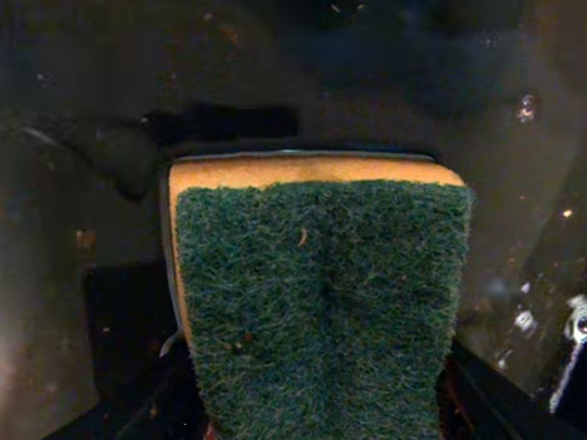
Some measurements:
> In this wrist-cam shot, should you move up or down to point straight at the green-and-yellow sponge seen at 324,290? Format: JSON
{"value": "up"}
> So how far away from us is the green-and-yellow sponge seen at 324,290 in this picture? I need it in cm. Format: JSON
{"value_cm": 7.5}
